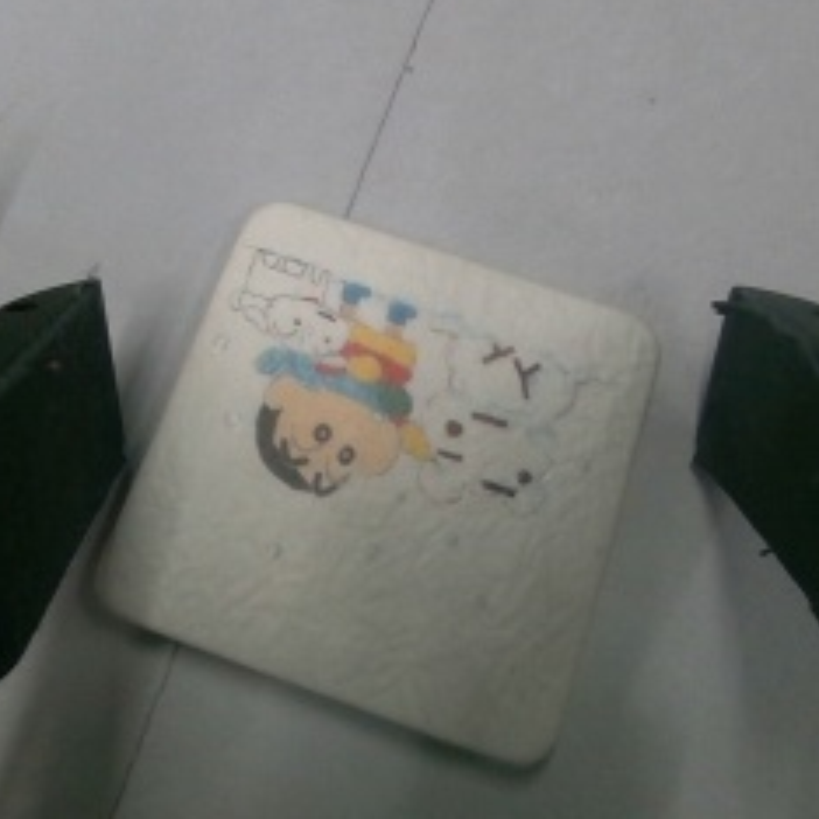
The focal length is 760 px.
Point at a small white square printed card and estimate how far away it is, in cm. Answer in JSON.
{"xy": [362, 533], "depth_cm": 9.1}
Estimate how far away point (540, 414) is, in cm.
9.5
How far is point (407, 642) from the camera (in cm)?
8.9
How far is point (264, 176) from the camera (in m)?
0.109
